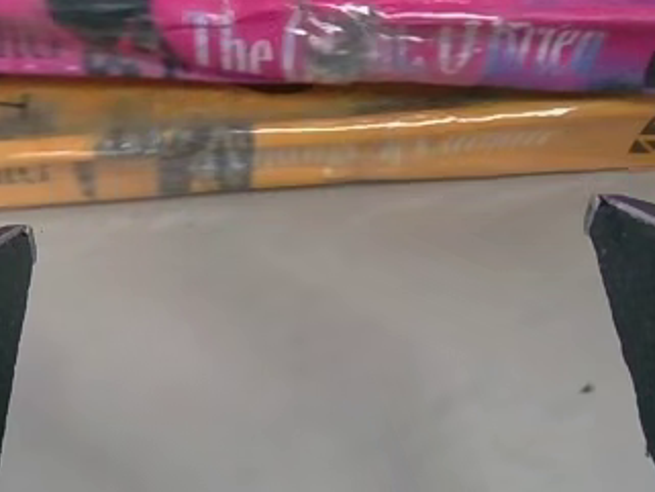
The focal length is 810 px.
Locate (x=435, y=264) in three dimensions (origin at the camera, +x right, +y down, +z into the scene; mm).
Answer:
(21, 4, 163)

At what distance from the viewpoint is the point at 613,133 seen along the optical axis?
0.571ft

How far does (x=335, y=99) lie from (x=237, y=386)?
6.0 centimetres

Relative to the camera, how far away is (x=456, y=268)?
0.163m

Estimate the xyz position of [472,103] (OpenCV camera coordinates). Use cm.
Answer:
(2.9, -2.9, 16.5)

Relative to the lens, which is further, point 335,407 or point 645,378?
point 335,407

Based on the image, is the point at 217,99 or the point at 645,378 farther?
the point at 217,99

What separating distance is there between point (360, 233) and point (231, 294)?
30mm

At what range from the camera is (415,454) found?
0.140m

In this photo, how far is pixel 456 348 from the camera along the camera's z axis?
15.2cm

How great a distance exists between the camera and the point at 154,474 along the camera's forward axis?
130 millimetres

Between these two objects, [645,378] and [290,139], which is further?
[290,139]

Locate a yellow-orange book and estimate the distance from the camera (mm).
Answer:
[196,150], 154 mm

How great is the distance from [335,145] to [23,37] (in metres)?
0.063

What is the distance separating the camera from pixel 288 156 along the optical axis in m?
0.160

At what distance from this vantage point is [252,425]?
13.9 cm

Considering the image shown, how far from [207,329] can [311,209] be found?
35mm

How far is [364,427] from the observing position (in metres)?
0.141
